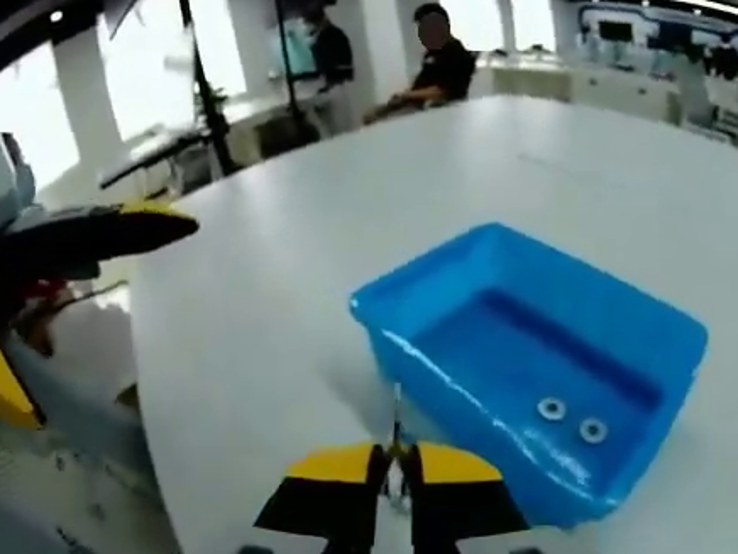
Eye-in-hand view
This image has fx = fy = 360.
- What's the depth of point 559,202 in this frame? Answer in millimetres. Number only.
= 364
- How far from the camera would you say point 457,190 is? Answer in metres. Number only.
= 0.428
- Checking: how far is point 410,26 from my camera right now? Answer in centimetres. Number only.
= 297.4
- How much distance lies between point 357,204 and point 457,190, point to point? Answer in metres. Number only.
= 0.127
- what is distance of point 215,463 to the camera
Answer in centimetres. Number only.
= 18.1
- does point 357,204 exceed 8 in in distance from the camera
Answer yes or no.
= yes
